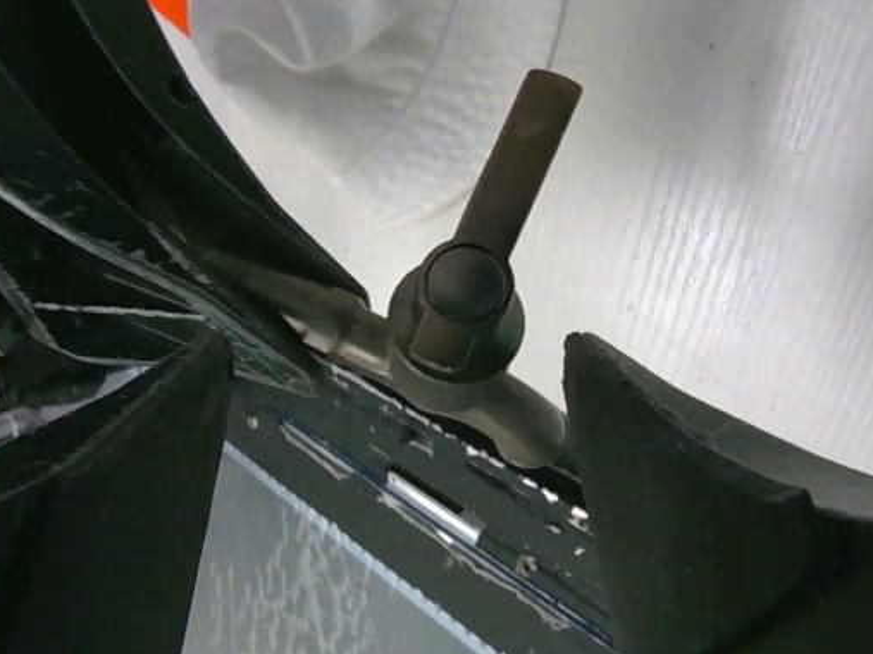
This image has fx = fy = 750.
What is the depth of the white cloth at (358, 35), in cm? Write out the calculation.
Actual size: about 15.6 cm
Endpoints: (191, 35), (557, 35)
Apparent size = 557 - 191 = 366 px
Depth = focal length * actual size / apparent size = 750 * 15.6 / 366 = 32.0 cm
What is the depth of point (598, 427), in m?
0.110
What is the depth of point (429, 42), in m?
0.340
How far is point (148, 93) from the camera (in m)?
0.188
